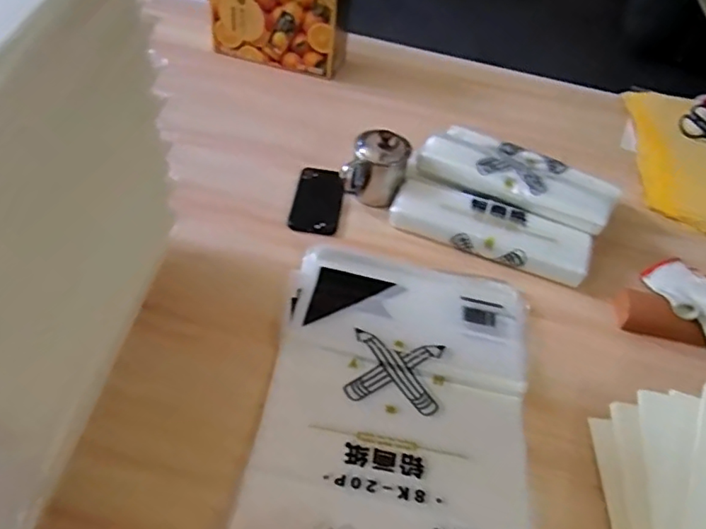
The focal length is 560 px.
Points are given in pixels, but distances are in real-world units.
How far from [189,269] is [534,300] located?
0.458 metres

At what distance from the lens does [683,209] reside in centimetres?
91.8

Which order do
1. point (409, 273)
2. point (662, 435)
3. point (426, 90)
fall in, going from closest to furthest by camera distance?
point (662, 435) < point (409, 273) < point (426, 90)

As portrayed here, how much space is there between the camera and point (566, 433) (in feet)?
2.110

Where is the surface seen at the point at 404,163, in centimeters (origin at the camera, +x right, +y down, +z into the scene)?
(7.8, -15.4, 85.0)

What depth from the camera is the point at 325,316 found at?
2.338 ft

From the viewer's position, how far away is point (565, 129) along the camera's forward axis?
3.450 feet

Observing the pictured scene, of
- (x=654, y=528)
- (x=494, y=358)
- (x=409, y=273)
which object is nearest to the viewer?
(x=654, y=528)

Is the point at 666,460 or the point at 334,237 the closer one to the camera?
the point at 666,460

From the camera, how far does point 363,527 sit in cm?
54.6

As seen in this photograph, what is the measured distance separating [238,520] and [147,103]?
1.346 ft

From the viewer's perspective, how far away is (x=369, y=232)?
2.746 feet

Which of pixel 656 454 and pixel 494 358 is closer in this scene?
pixel 656 454

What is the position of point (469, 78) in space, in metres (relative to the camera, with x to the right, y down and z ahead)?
(0.239, -0.382, 1.153)

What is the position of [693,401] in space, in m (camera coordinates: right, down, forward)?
(0.378, 0.152, 0.624)

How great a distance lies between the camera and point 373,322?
0.712 metres

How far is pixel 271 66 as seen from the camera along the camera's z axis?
1.112 metres

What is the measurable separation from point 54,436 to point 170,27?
32.54 inches

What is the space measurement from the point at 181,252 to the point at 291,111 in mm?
465

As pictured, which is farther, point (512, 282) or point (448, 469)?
point (512, 282)

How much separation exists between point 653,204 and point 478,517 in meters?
0.627

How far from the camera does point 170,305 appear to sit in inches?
25.95

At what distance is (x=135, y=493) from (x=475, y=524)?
33.4 cm
